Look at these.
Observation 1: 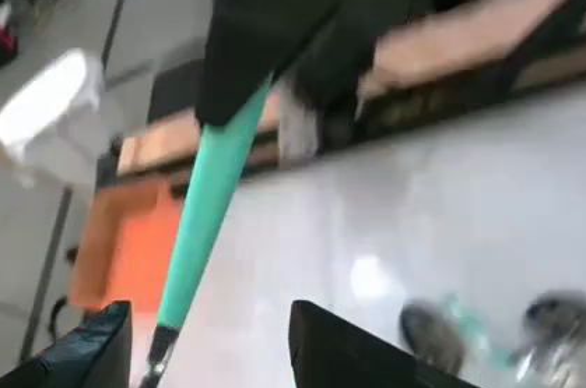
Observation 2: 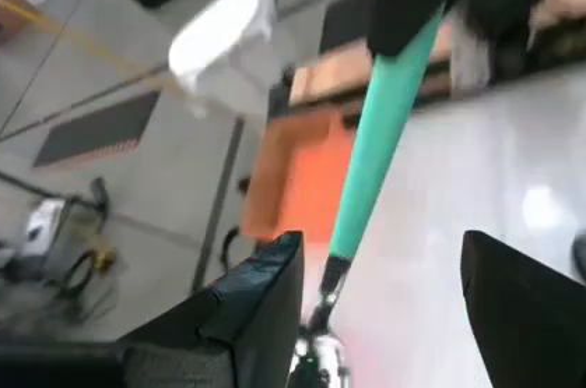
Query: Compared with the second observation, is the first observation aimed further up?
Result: yes
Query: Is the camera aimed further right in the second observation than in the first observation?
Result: no
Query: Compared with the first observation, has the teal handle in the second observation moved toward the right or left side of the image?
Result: right
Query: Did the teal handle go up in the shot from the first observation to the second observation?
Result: yes
